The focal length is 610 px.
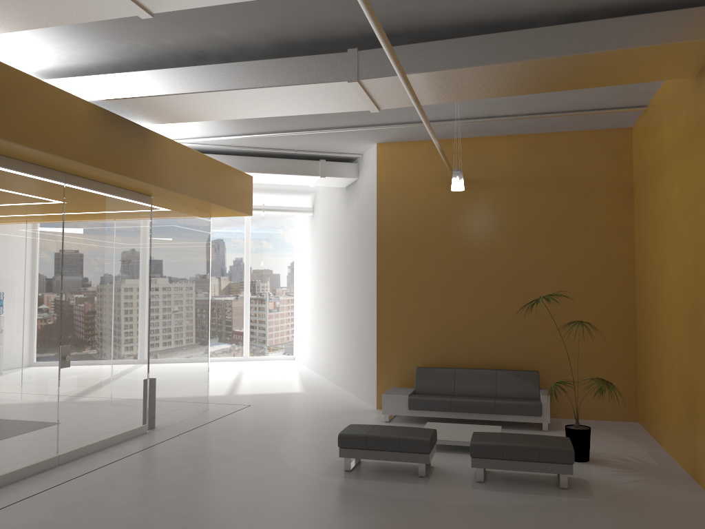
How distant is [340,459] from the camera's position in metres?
7.10

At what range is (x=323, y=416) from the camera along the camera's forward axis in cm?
960

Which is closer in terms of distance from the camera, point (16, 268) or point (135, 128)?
point (16, 268)

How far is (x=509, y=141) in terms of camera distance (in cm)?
989

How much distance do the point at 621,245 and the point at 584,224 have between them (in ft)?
2.05

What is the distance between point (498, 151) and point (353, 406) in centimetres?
491

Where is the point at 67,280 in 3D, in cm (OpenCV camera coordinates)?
(-325, 18, 696)

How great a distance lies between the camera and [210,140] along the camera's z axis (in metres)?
10.3

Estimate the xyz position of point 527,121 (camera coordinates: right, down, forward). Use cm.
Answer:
(262, -214, 913)

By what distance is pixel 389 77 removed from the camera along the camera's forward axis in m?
5.95

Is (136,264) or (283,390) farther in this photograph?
(283,390)

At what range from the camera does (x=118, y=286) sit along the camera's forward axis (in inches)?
310

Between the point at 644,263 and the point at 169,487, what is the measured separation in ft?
22.5

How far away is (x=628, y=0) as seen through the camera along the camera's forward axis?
5.38m

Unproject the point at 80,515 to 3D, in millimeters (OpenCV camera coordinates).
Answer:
(-2346, 2162, 5260)

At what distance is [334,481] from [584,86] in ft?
15.8

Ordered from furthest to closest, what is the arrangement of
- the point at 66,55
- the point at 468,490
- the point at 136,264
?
the point at 136,264 → the point at 66,55 → the point at 468,490

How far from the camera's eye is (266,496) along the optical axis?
18.9 ft

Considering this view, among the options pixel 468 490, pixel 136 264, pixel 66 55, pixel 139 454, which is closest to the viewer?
pixel 468 490

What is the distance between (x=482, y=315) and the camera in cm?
985

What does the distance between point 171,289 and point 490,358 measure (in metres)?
5.08

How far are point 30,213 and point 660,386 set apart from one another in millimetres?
7723
